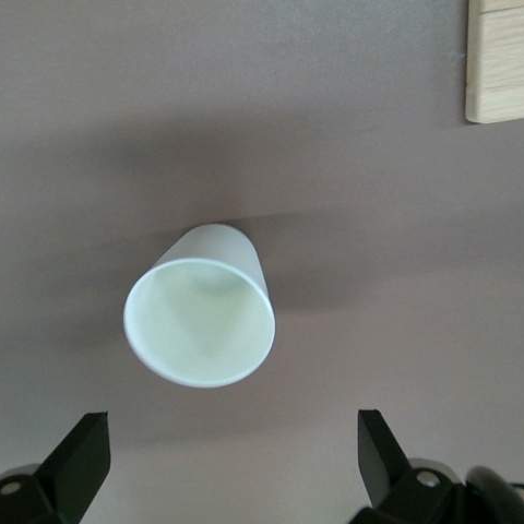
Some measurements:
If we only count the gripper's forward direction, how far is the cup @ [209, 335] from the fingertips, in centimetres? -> 9.0cm.
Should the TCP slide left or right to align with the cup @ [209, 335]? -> Left.
